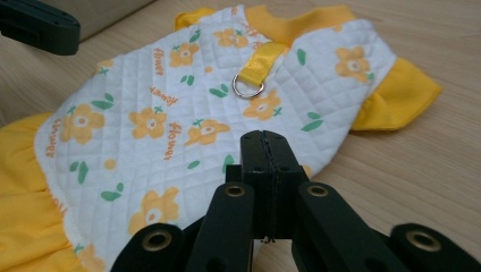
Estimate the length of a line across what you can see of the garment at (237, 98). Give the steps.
True span ≈ 24.8 cm
Opposite edges: (48, 186), (377, 35)
Span in the image = sqrt((377 - 48)^2 + (186 - 35)^2) = 362 px
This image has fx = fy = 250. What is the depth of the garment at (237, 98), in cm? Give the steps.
Depth = focal length * true span / span in the image = 250 * 24.8 / 362 = 17.1 cm
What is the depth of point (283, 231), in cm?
8.0
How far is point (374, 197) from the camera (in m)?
0.135
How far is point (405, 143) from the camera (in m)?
0.153
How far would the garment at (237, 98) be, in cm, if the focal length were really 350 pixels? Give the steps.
Depth = focal length * true span / span in the image = 350 * 24.8 / 362 = 24.0 cm
